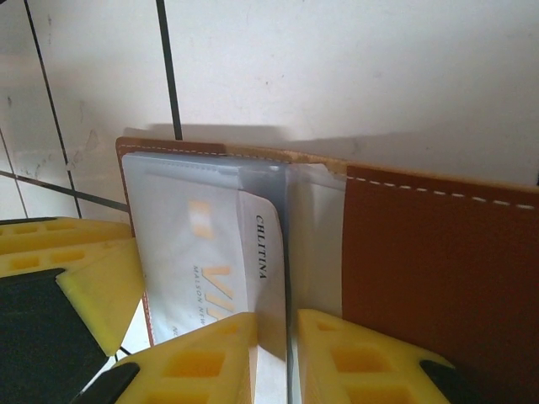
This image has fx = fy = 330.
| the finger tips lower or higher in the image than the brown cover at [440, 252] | lower |
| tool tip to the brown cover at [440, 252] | 0.049 m |
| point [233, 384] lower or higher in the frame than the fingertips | lower |
